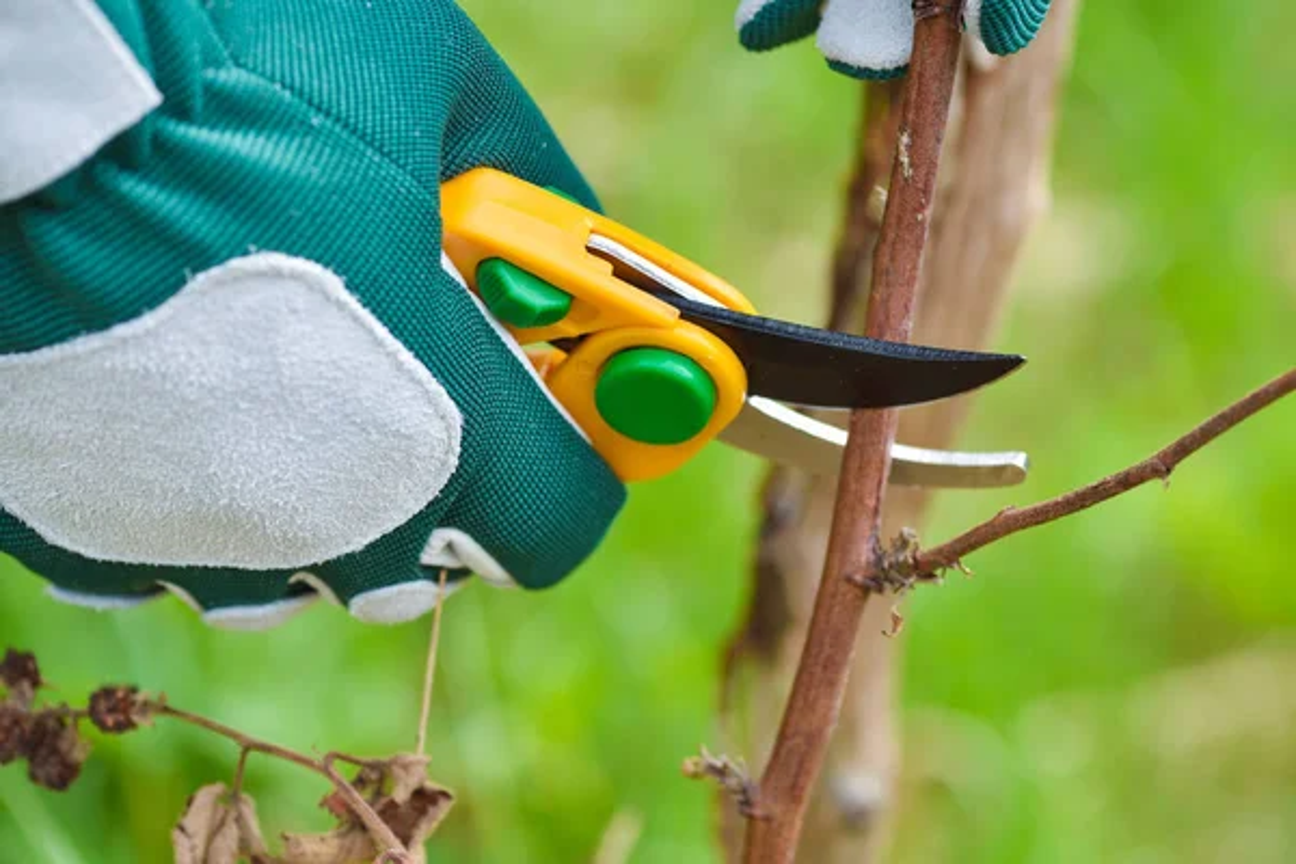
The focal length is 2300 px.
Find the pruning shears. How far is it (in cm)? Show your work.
Position in the image: (687, 346)
Opposite edges: (446, 247), (1020, 480)
Apparent size = sqrt((1020 - 446)^2 + (480 - 247)^2) = 619 px
Actual size ≈ 11.3 cm
Distance = focal length * actual size / apparent size = 2300 * 11.3 / 619 = 42.0 cm
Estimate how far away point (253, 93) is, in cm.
38.2
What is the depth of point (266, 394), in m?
0.39
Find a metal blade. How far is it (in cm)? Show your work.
Position in the image: (813, 348)
Opposite edges: (588, 245), (1011, 370)
Apparent size = sqrt((1011 - 588)^2 + (370 - 245)^2) = 441 px
Actual size ≈ 8.1 cm
Distance = focal length * actual size / apparent size = 2300 * 8.1 / 441 = 42.2 cm
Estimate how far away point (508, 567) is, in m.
0.45
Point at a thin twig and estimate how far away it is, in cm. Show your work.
Position in the image: (430, 670)
Opposite edges: (420, 754), (443, 569)
Apparent size = sqrt((443 - 420)^2 + (754 - 569)^2) = 186 px
Actual size ≈ 3.7 cm
Distance = focal length * actual size / apparent size = 2300 * 3.7 / 186 = 45.8 cm
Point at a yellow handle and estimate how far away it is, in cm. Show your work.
Position in the image: (595, 303)
Opposite edges: (465, 173), (718, 433)
Apparent size = sqrt((718 - 465)^2 + (433 - 173)^2) = 363 px
Actual size ≈ 6.5 cm
Distance = focal length * actual size / apparent size = 2300 * 6.5 / 363 = 41.2 cm
